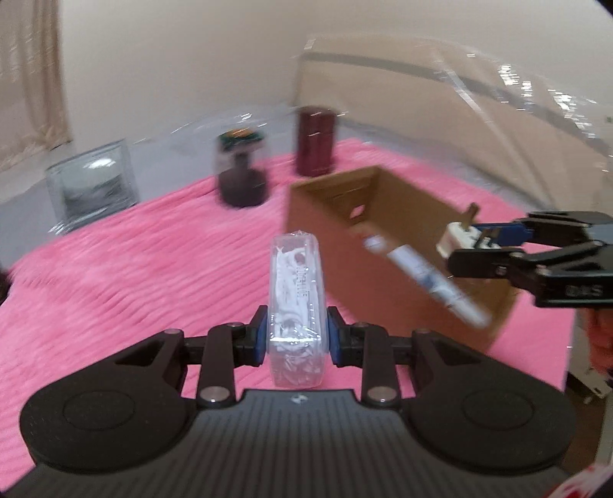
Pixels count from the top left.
1. Which is the more faraway one, the surface at (354, 285) or the pink blanket at (134, 261)?
pink blanket at (134, 261)
2. Is it the cardboard box at (402, 245) or the surface at (315, 331) that's farther from the camera?
cardboard box at (402, 245)
3. What's the depth of the surface at (225, 58) in this frame in inches? Number only.
44.2
4. The surface at (240, 90) or the surface at (350, 139): which one is farther away from the camera?
surface at (240, 90)
